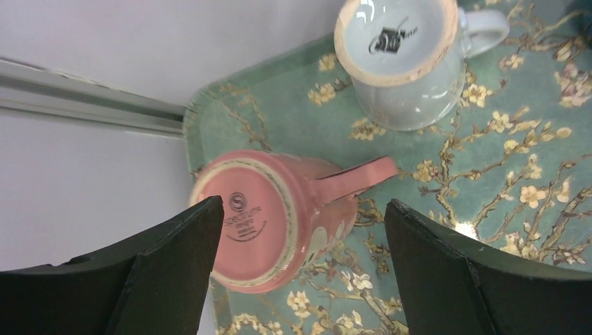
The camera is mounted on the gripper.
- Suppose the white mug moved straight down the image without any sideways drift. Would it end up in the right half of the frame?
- yes
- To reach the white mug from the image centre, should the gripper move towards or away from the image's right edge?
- towards
